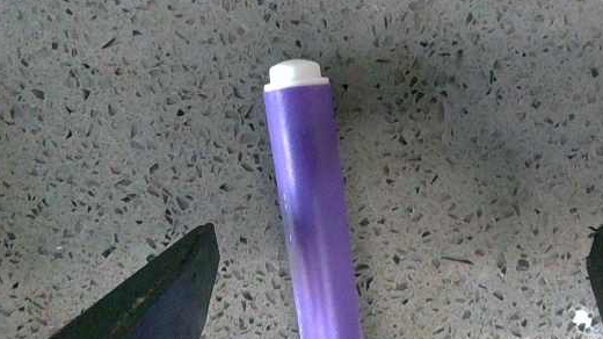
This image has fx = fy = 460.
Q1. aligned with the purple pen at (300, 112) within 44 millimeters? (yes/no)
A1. Yes

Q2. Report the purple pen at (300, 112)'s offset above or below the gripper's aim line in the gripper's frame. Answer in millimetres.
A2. The gripper should go 25 millimeters up.

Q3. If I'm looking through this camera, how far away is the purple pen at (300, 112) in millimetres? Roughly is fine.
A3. Looks like 101 millimeters.

